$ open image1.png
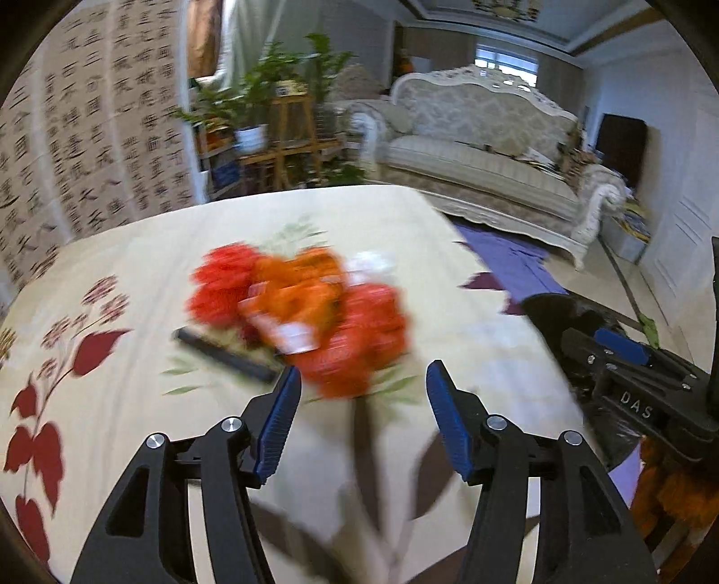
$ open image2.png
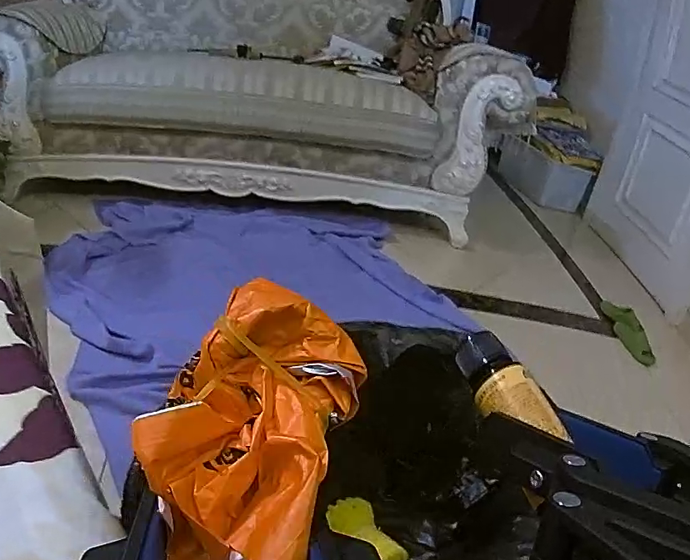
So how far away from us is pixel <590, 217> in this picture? ~257.0 cm
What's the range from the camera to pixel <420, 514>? ~36.5 cm
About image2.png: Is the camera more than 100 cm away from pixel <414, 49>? yes
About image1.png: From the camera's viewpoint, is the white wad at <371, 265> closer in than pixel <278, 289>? no
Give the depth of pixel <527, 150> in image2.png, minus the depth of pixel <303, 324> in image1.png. 243.2 cm
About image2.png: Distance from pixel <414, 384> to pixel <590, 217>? ~261.8 cm
